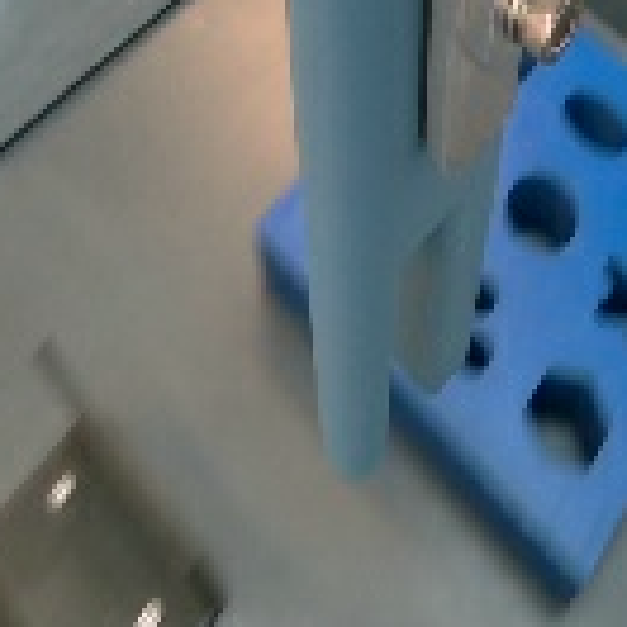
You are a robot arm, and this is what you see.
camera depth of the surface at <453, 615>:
40.2 cm
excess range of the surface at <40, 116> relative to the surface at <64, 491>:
11.0 cm
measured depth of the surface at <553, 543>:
36.1 cm
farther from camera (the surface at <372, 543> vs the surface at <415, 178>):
the surface at <372, 543>
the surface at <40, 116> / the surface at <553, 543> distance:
40.7 cm
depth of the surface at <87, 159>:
52.3 cm
